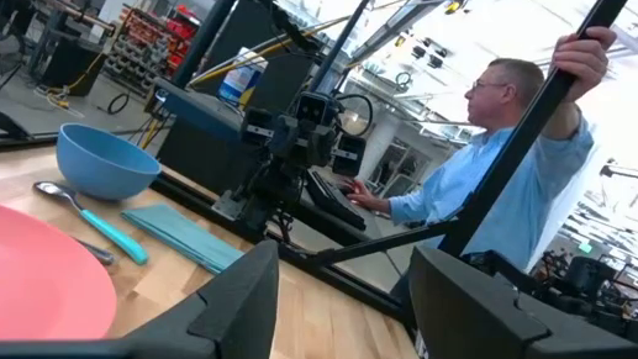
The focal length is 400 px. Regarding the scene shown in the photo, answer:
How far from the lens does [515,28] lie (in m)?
4.261

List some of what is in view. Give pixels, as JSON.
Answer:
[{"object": "light blue shirt", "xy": [462, 174]}]

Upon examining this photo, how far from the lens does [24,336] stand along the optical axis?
0.284 m

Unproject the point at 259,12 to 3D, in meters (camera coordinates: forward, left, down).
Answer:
(1.383, 0.205, -0.573)

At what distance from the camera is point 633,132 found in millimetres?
3509

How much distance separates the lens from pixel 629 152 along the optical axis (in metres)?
3.508

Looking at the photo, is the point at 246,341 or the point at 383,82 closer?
the point at 246,341

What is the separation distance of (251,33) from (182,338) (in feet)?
4.772

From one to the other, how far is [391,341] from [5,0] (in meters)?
3.779

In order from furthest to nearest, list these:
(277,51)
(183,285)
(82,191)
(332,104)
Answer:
(277,51)
(332,104)
(82,191)
(183,285)

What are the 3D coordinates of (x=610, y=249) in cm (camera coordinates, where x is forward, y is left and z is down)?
(327.7, -237.1, 57.4)

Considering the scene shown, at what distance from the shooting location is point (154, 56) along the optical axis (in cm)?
363.7

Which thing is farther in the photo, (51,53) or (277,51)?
(51,53)

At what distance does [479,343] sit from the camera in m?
0.071

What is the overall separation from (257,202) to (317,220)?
0.425 feet

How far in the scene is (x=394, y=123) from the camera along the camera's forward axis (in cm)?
456.8

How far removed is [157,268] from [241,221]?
255 millimetres

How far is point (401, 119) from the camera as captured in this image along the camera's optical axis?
14.997ft
